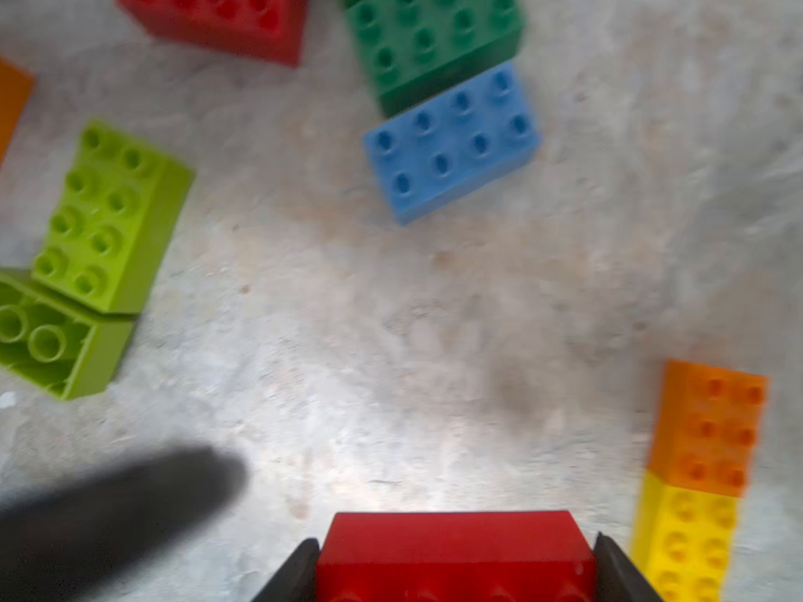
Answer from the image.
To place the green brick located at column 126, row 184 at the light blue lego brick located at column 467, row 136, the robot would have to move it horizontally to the right in the image.
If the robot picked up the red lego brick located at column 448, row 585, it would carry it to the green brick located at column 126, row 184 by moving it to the left in the frame.
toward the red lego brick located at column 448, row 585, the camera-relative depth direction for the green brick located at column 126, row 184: closer
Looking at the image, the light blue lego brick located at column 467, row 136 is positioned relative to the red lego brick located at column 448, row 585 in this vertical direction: up.
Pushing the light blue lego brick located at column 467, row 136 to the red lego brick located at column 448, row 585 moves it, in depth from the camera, closer
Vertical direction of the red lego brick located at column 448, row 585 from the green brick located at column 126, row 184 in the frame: down
